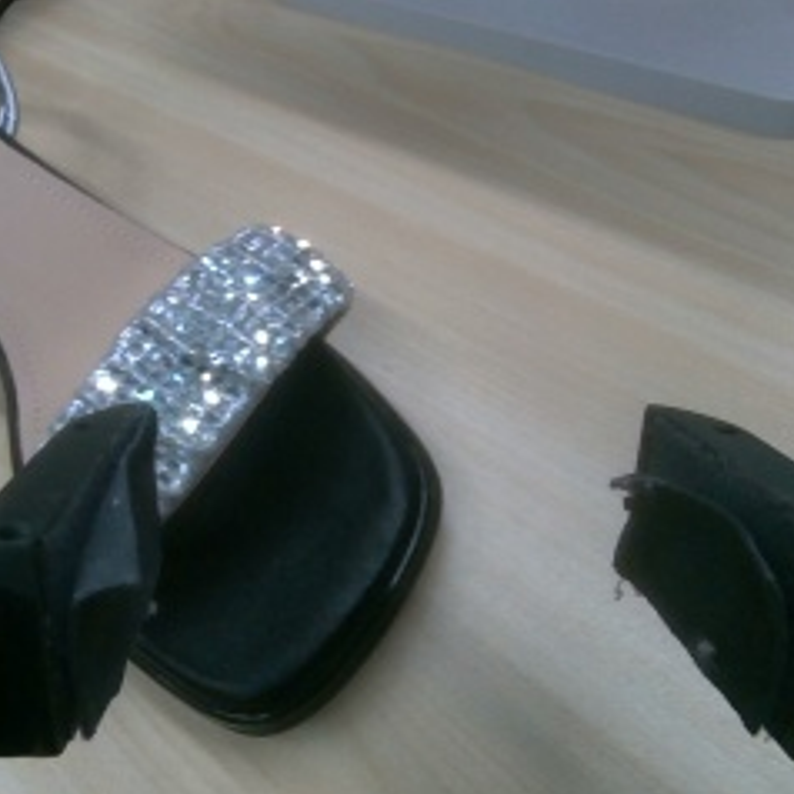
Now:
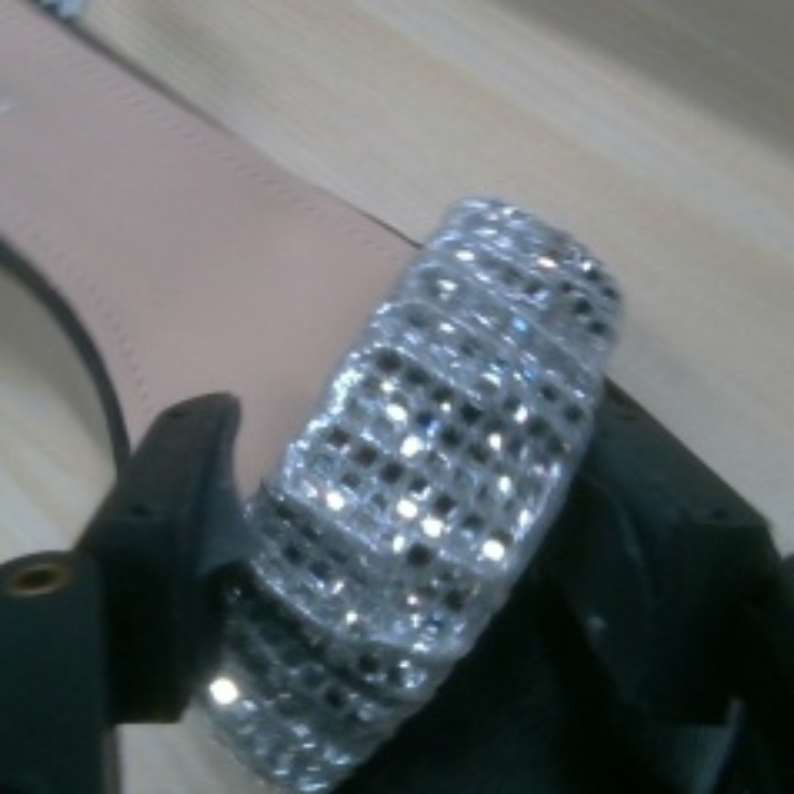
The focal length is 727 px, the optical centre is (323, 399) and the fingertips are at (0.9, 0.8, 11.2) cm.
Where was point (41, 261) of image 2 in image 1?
out of view
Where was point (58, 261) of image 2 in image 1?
out of view
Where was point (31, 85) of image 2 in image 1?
out of view
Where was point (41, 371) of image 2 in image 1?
out of view
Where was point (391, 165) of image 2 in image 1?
[231, 227]
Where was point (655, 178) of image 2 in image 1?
[410, 214]
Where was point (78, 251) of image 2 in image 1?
out of view
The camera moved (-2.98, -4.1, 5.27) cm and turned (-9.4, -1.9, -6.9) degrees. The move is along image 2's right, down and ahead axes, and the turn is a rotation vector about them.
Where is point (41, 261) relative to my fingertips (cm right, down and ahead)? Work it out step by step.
In image 1: out of view, so can't triangulate
Depth by eye ≈ 16.2 cm
Right of the camera = (x - centre x) · depth / focal length = (41 - 323) · 16.2 / 727 = -6.3 cm
Down from the camera = (y - centre y) · depth / focal length = (261 - 399) · 16.2 / 727 = -3.1 cm
Offset = (right, down, depth) - fingertips = (-6.3, -3.1, 16.2) - (0.9, 0.8, 11.2) = (-7.2, -3.9, 5.0) cm
Between the fingers? no
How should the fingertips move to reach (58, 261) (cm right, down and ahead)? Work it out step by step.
In image 1: out of view, so can't triangulate
Depth by eye ≈ 16.2 cm
Right of the camera = (x - centre x) · depth / focal length = (58 - 323) · 16.2 / 727 = -5.9 cm
Down from the camera = (y - centre y) · depth / focal length = (261 - 399) · 16.2 / 727 = -3.1 cm
Offset = (right, down, depth) - fingertips = (-5.9, -3.1, 16.2) - (0.9, 0.8, 11.2) = (-6.8, -3.9, 5.0) cm
Between the fingers? no
